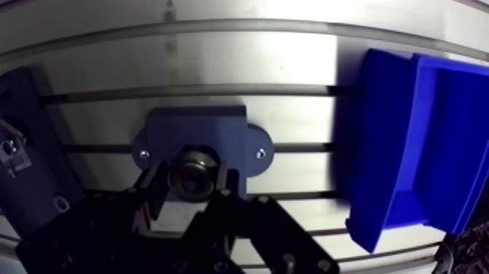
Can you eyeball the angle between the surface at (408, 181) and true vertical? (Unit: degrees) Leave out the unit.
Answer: 88
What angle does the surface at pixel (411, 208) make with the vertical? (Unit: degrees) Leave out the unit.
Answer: 25
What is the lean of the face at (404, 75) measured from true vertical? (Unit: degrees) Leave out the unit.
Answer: 6
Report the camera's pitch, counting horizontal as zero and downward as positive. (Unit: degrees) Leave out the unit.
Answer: 66
